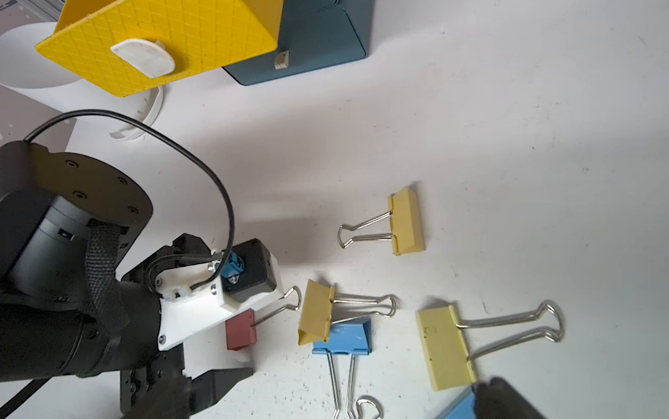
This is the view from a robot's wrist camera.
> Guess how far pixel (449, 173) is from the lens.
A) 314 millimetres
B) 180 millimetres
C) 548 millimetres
A
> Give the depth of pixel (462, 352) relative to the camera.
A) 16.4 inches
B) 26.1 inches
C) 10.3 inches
C
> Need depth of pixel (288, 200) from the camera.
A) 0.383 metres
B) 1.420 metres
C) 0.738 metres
A
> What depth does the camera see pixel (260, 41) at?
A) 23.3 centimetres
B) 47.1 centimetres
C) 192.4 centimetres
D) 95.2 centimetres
A
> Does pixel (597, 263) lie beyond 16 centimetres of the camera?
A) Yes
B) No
A
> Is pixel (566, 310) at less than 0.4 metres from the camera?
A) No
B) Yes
B
